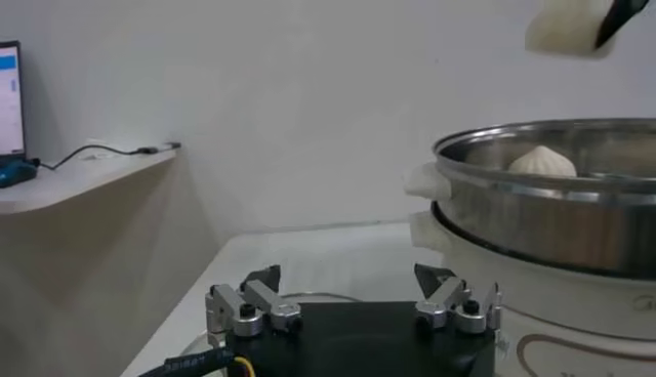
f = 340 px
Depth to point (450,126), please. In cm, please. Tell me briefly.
Looks like 67 centimetres.

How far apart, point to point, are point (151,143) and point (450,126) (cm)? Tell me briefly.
The distance is about 64 centimetres.

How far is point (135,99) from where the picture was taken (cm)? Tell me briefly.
Close to 71 centimetres.

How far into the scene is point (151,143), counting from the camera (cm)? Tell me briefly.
Depth: 74 centimetres.

